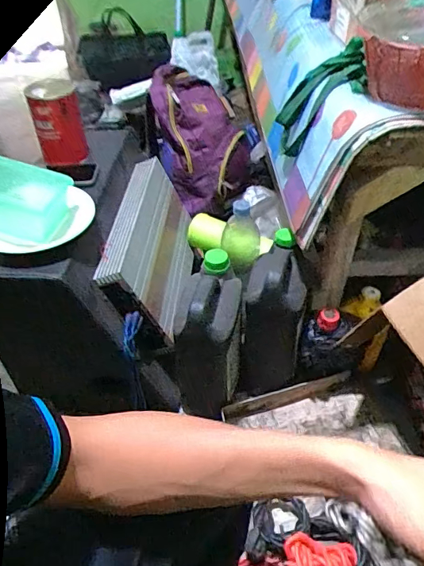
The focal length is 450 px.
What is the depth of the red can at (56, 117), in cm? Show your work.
Endpoints: (46, 79), (67, 165)
Physical span ≈ 18.8 cm
Span in the image = √((67 − 46)² + (165 − 79)²) = 89 px
Depth = focal length × physical span / span in the image = 450 × 18.8 / 89 = 95.1 cm
